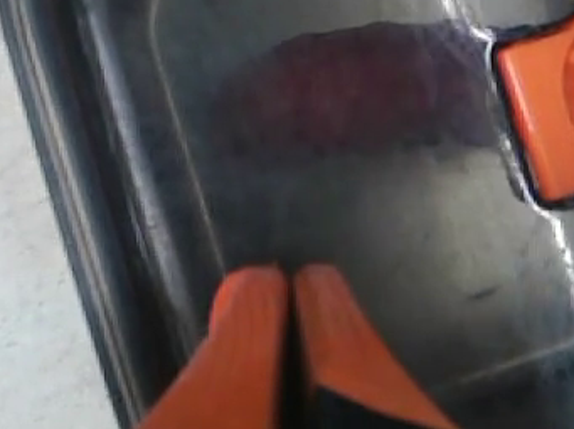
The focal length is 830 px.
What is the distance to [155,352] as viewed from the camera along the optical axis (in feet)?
0.434

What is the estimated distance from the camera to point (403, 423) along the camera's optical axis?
0.081 m

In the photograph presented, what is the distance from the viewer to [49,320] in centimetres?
19.5

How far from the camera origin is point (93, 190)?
5.08 inches

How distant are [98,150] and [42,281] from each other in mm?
72

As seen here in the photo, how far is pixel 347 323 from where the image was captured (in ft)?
0.327

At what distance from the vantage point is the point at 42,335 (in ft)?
0.639

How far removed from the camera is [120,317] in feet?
0.423

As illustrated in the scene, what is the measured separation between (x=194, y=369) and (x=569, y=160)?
75mm

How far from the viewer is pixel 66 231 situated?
129 mm

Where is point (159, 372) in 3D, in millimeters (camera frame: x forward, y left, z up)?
(132, 20, -24)

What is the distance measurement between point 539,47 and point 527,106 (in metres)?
0.010

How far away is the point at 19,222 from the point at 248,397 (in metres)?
0.123

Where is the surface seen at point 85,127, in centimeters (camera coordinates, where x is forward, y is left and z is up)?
(13.1, 3.2, 1.4)

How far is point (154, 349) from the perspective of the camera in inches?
5.20

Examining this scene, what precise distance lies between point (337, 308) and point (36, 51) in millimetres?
63

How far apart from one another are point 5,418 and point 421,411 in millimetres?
138

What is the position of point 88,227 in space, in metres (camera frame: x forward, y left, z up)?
(0.129, 0.031, -0.002)
